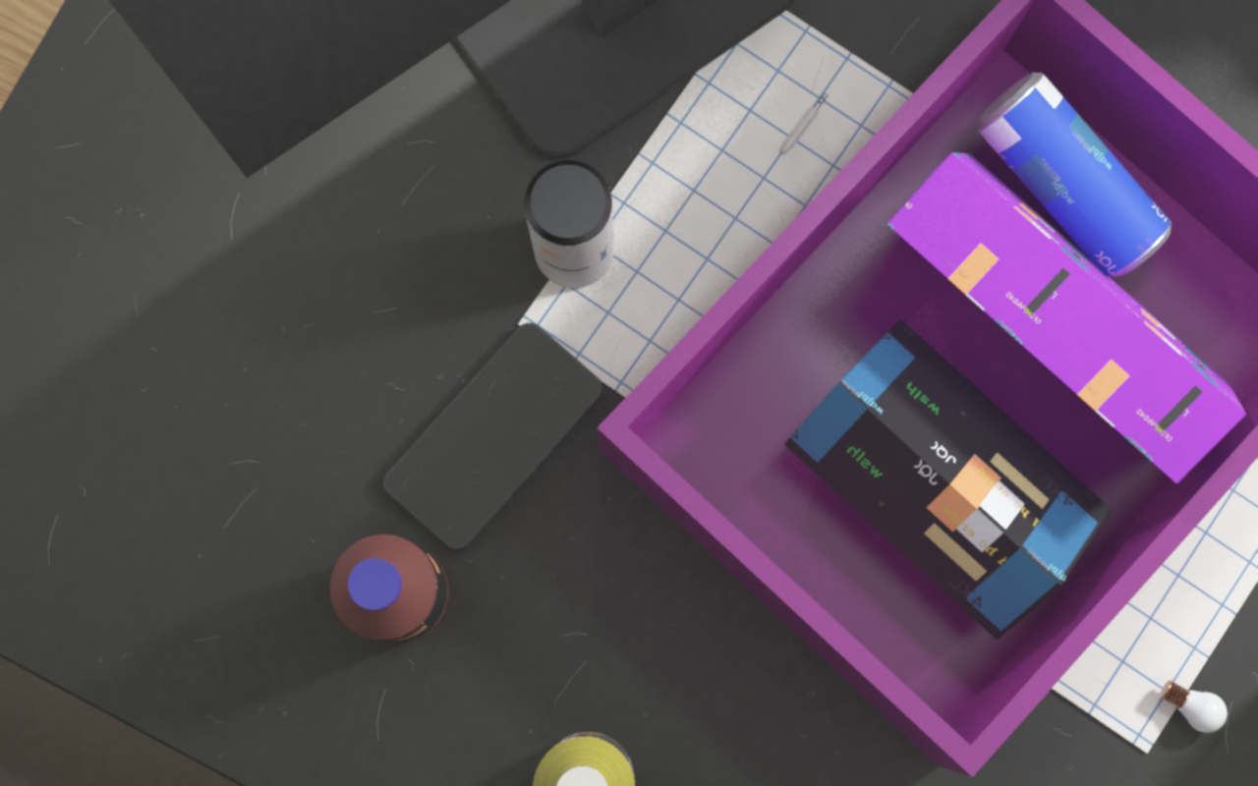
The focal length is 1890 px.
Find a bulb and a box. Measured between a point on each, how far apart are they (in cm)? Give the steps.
Bulb: pixel (1196, 706), depth ≈ 120.3 cm
Box: pixel (949, 479), depth ≈ 113.8 cm
Gap across the image ≈ 22.3 cm
Depth gap = 120.3 - 113.8 = 6.5 cm
Straight-line distance = sqrt(gap across the image^2 + depth gap^2) = sqrt(22.3^2 + 6.5^2) = 23.2 cm
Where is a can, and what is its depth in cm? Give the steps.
Location: (570, 222)
Opposite edges: (529, 226), (612, 221)
Apparent span = sqrt((612 - 529)^2 + (226 - 221)^2) = 83 px
Real span ≈ 5.0 cm
Depth = focal length * real span / apparent span = 1890 * 5.0 / 83 = 113.9 cm
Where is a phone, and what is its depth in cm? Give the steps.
Location: (492, 436)
Opposite edges: (416, 521), (568, 352)
Apparent span = sqrt((568 - 416)^2 + (521 - 352)^2) = 227 px
Real span ≈ 14.9 cm
Depth = focal length * real span / apparent span = 1890 * 14.9 / 227 = 124.1 cm
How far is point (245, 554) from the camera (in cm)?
124.2
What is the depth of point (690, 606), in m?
1.237
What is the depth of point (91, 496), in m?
1.247
